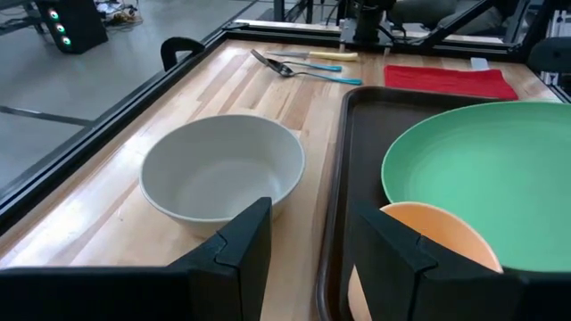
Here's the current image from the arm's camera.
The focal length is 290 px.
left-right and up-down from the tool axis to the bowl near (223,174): left: 3.7 inches and down: 3.4 inches
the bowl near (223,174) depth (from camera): 14.8 inches
